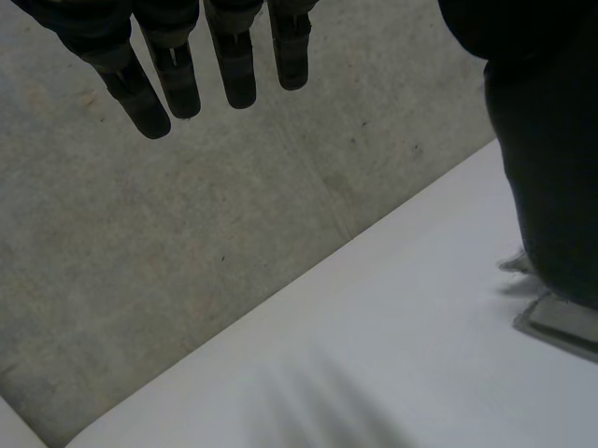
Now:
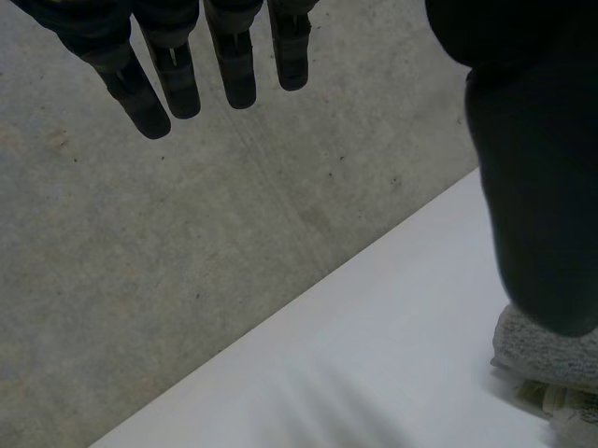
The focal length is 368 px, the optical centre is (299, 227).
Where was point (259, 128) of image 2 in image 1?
[283, 91]
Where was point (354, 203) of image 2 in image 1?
[376, 170]
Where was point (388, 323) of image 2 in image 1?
[422, 277]
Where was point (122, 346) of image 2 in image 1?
[150, 307]
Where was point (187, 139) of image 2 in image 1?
[212, 101]
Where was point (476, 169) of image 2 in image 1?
[496, 138]
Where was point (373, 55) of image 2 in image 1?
[397, 19]
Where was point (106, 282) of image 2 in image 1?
[134, 243]
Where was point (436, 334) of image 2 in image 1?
[476, 283]
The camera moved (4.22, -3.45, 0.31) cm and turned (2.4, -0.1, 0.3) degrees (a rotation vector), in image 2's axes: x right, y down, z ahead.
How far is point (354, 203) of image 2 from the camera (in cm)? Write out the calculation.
In image 1: (376, 170)
Lens distortion: small
Corrected for the turn = (376, 170) rotated by (-2.4, 0.1, -0.3) degrees = (376, 185)
Shift in x = 376 - 354 = 22 px
Pixels from centre = 376 - 299 = 77 px
Depth = (focal length · move right - pixels from centre · move ahead) / shift = (368 · 4.22 - 77 · 0.31) / 22 = (1552.96 - 23.87) / 22 = 1529.09 / 22 = 69.5 cm
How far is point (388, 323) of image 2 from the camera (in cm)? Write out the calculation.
In image 1: (422, 277)
Lens distortion: small
Corrected for the turn = (422, 277) rotated by (-2.4, 0.1, -0.3) degrees = (424, 292)
Shift in x = 424 - 388 = 36 px
Pixels from centre = 424 - 299 = 125 px
Depth = (focal length · move right - pixels from centre · move ahead) / shift = (368 · 4.22 - 125 · 0.31) / 36 = (1552.96 - 38.75) / 36 = 1514.21 / 36 = 42.1 cm
